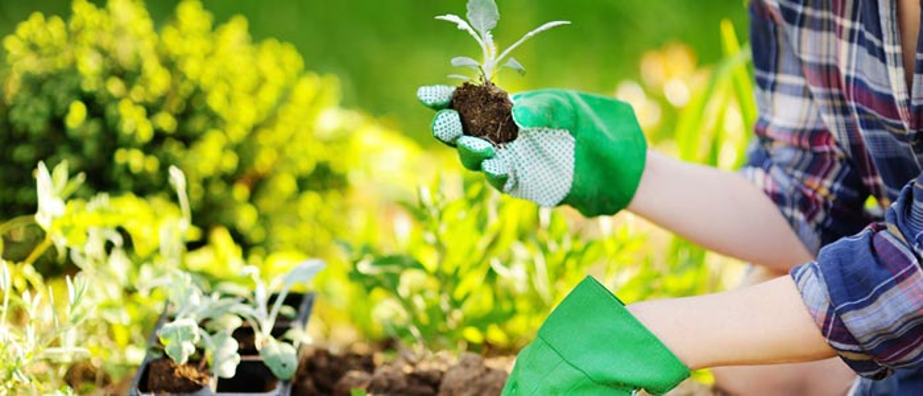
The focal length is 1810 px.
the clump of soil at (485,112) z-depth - 1.5 metres
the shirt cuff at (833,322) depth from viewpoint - 1.4 metres
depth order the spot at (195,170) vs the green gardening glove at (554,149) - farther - the spot at (195,170)
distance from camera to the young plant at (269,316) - 1.7 metres
